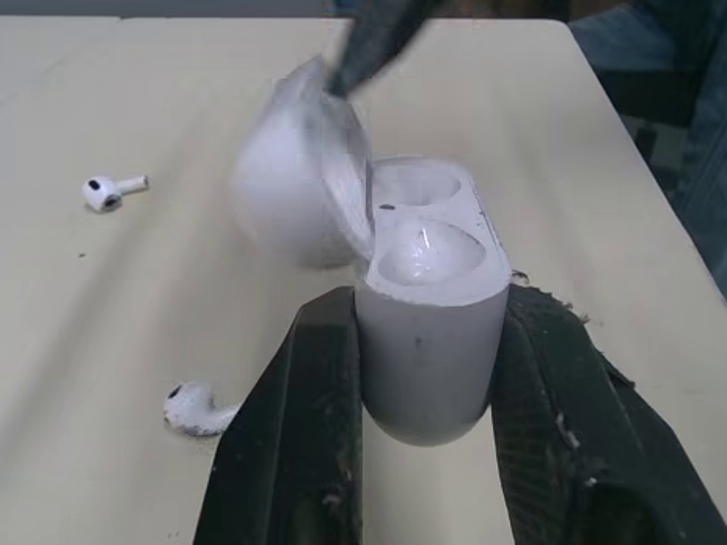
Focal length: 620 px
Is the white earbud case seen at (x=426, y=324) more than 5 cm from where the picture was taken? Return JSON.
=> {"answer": true}
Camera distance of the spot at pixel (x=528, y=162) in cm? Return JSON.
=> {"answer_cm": 31.6}
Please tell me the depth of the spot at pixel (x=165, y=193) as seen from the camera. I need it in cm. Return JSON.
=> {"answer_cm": 30.3}
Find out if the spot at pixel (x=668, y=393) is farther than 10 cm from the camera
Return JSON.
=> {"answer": true}
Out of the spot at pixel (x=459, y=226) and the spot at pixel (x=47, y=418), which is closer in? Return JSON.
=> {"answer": "spot at pixel (x=459, y=226)"}
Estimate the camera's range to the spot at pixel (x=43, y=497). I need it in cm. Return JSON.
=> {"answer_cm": 17.1}
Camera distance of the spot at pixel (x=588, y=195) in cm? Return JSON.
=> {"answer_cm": 28.7}
